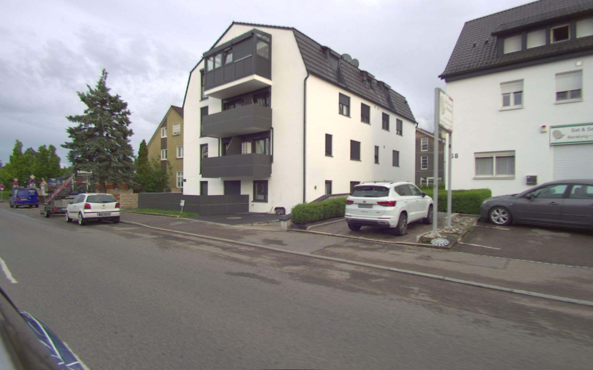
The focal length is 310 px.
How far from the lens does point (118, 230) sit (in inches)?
504

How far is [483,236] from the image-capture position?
334 inches

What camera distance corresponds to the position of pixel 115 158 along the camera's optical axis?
91.0ft

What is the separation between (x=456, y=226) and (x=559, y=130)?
858 centimetres

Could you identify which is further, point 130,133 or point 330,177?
point 130,133

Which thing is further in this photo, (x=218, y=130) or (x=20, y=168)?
(x=20, y=168)

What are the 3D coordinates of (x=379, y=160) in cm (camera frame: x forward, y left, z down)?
(2435, -688, -182)

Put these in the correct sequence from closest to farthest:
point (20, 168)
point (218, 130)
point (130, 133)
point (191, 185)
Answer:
point (218, 130) → point (191, 185) → point (130, 133) → point (20, 168)

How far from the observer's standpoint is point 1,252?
25.3 feet

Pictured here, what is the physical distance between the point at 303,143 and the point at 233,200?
5732 millimetres

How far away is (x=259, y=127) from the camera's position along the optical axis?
18.1 meters

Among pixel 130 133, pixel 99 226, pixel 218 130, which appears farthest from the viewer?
pixel 130 133

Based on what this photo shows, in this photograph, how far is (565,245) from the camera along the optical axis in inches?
285

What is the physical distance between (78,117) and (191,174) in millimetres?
12046

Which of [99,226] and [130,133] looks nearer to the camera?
[99,226]

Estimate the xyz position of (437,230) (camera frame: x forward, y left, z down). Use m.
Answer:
(9.25, -4.38, 1.35)

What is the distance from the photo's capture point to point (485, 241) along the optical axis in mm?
7998

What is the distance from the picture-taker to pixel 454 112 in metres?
16.4

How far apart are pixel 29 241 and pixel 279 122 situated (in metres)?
12.7

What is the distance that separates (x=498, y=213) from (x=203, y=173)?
19.6 m

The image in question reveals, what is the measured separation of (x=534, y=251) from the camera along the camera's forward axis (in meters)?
6.96

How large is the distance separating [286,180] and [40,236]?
37.3ft

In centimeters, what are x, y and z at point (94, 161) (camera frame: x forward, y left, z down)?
(2875, 1842, -208)
